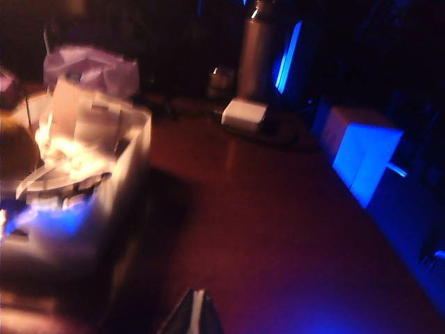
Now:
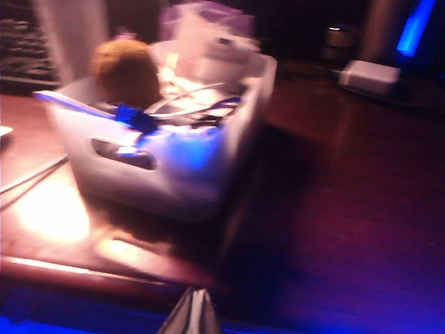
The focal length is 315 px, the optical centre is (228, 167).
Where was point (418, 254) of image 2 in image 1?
[266, 274]
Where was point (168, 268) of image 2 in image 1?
[53, 328]
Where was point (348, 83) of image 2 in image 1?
[224, 122]
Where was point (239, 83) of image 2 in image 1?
[117, 139]
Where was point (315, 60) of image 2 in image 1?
[200, 98]
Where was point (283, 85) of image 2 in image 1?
[170, 126]
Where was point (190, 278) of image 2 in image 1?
[75, 332]
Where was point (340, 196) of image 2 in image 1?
[211, 232]
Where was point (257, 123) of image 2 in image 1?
[137, 175]
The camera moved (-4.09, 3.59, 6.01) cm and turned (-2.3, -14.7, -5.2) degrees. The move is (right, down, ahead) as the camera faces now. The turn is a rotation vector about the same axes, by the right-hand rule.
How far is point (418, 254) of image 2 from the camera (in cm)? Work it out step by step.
Match in image 1: (266, 274)
Lens distortion: small
Without the rotation = (266, 274) rotated by (2.3, 14.7, 5.2) degrees = (341, 273)
Parallax in x = 341 - 418 = -77 px
Pixels from centre = 341 - 228 = 113 px
Depth = (focal length * move right - pixels from centre * move ahead) / parallax = (315 * (-4.09) - 113 * 6.01) / (-77) = (-1288.35 - 679.13) / (-77) = -1967.48 / (-77) = 25.6 cm
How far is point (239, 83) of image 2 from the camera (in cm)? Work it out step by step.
Match in image 1: (117, 139)
Lens distortion: small
Without the rotation = (117, 139) rotated by (2.3, 14.7, 5.2) degrees = (205, 122)
Parallax in y = 122 - 83 = 39 px
Pixels from centre = 122 - 167 = -45 px
Depth = (focal length * move down - pixels from centre * move ahead) / parallax = (315 * 3.59 - (-45) * 6.01) / 39 = (1130.85 - (-270.45)) / 39 = 1401.3 / 39 = 35.9 cm
